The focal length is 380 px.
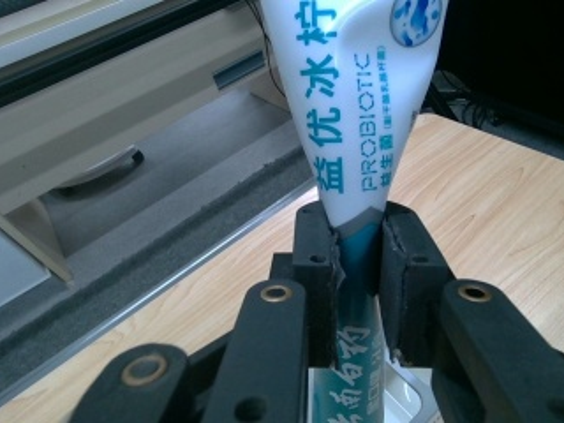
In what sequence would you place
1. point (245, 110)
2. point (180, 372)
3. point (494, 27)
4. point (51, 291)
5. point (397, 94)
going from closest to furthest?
point (180, 372)
point (397, 94)
point (494, 27)
point (51, 291)
point (245, 110)

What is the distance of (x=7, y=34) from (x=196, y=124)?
3.355ft

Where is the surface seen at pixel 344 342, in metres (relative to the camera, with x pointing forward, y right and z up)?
(0.098, 0.016, -0.034)

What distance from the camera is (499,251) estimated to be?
364 mm

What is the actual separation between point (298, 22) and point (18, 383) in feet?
4.791

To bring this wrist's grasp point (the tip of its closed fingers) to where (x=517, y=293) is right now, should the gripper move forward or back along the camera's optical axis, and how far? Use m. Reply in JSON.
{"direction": "forward", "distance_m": 0.217}

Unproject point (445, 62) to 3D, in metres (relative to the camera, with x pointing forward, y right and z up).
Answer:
(1.439, 0.637, 0.582)

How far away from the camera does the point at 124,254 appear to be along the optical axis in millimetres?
1464

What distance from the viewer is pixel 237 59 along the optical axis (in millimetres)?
1430

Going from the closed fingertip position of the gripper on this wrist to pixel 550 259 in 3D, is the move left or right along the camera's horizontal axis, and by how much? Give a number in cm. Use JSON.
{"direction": "right", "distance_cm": 23.7}

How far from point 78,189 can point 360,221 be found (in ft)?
6.674

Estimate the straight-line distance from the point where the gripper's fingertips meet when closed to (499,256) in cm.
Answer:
31.8

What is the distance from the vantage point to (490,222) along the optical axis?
15.37 inches

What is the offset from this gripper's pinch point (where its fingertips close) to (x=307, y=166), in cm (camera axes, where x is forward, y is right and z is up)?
(144.6, 8.8, 19.1)

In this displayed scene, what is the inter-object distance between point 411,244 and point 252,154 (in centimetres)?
166.2

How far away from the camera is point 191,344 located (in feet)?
1.277

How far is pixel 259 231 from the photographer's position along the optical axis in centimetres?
47.8

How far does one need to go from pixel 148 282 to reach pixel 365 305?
1.343 metres

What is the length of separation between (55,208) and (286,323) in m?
2.021

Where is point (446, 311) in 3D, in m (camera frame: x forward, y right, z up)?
(0.067, 0.030, -0.018)

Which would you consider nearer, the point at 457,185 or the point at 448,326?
the point at 448,326

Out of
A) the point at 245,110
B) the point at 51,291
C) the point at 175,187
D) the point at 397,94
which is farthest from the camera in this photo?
the point at 245,110

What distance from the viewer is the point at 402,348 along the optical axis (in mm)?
79

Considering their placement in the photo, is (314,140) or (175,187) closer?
(314,140)

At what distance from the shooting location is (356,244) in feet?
0.299

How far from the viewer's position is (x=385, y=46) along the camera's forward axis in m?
0.074

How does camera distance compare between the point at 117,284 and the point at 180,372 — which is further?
the point at 117,284
